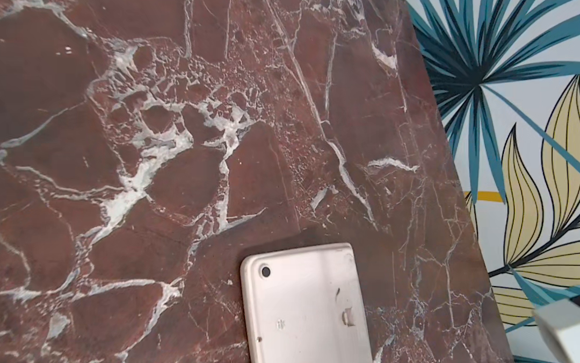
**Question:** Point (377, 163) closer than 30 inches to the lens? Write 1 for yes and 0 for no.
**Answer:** 1

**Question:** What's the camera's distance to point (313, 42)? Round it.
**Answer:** Approx. 44 centimeters.

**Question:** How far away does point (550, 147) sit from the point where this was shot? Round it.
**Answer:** Approx. 63 centimeters.

